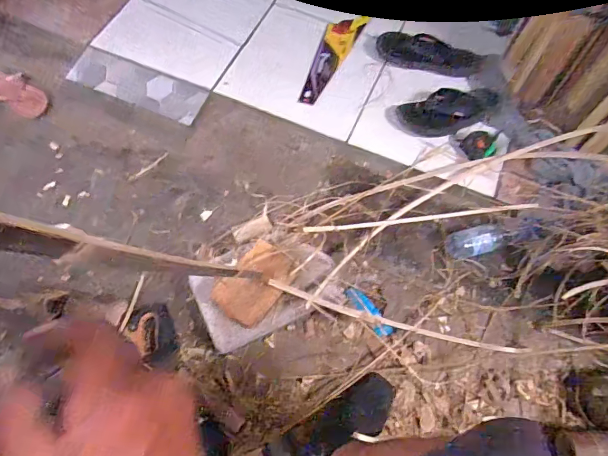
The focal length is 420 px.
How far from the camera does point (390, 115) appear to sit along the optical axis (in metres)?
1.171

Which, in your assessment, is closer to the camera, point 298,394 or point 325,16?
point 298,394

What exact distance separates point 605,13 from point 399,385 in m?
0.985

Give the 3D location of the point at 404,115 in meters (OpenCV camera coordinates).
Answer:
(0.277, -0.309, 1.167)

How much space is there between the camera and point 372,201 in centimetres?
109.8

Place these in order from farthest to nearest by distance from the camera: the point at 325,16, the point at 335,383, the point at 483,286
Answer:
the point at 325,16 → the point at 483,286 → the point at 335,383

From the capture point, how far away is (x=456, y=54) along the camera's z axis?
121.3 cm

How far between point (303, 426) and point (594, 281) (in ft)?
2.255

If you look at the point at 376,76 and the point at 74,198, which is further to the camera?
the point at 376,76

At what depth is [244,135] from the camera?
117.6cm

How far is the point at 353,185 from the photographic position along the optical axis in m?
1.120

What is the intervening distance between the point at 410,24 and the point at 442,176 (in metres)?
0.564

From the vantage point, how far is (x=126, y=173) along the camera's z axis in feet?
3.716

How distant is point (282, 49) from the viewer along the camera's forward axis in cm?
126.4

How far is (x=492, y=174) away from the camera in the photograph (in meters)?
1.089

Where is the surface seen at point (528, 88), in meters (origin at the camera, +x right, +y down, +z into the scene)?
(0.623, -0.386, 1.177)

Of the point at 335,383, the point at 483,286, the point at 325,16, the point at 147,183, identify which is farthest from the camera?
the point at 325,16

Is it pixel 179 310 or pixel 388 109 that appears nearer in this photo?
pixel 179 310

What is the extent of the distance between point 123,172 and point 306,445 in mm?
812

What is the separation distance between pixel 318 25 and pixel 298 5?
11.5cm

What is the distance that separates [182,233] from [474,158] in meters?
0.775

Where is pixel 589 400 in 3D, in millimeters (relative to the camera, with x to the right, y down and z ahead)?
(615, 372, 913)

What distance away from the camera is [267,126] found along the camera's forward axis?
1.185m
